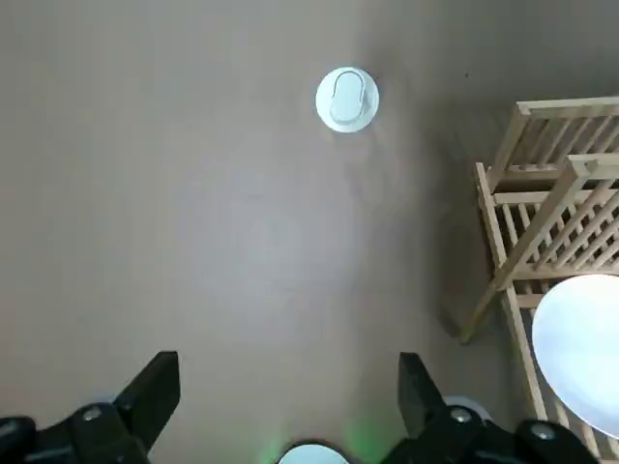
Estimate depth: point column 483, row 376. I need it in meters. Return JSON.
Answer: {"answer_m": 0.657}
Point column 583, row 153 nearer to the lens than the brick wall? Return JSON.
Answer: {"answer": null}
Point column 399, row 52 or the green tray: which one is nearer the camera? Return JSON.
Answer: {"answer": null}
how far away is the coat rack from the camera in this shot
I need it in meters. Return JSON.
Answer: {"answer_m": null}
At which pixel can you see a rack, and how far away, in meters? Return JSON.
Answer: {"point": [542, 223], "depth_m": 0.365}
